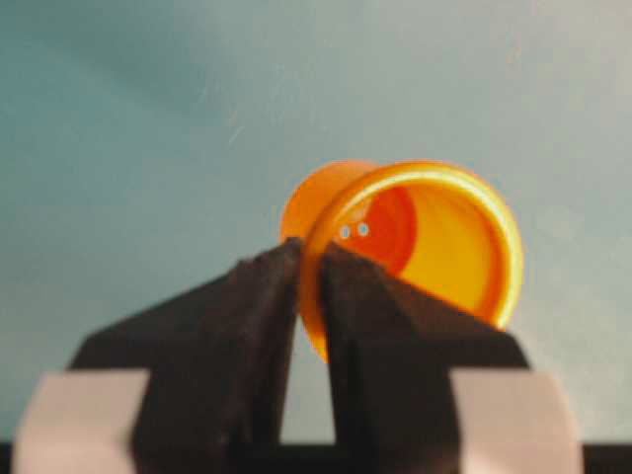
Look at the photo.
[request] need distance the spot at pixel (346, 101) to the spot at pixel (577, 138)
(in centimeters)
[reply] about 13.7 centimeters
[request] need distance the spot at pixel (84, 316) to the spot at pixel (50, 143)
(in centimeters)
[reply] about 9.3 centimeters
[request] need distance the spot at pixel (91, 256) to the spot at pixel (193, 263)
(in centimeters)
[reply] about 5.4 centimeters
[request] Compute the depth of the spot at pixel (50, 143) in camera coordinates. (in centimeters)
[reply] about 32.4 centimeters
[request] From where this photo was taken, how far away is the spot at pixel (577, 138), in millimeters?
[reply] about 361 millimeters
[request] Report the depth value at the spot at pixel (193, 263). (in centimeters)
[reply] about 34.3 centimeters
